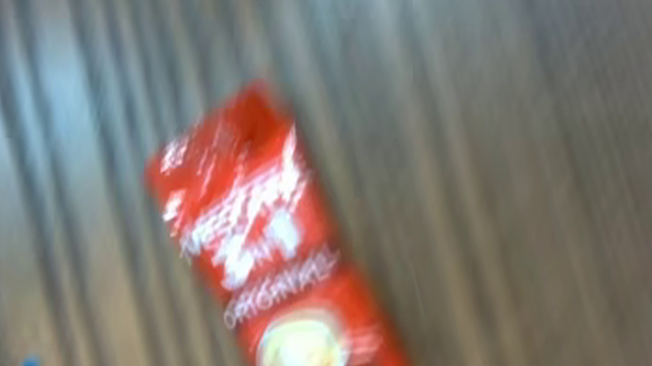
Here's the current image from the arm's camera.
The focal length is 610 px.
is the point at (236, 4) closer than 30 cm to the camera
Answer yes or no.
yes
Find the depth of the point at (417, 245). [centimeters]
roughly 12.7 cm
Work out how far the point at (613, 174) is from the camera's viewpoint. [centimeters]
roughly 12.3 cm
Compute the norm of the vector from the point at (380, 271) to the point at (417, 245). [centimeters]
roughly 0.9 cm
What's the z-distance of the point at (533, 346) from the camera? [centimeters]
roughly 12.3 cm
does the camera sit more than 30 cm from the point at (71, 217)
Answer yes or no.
no
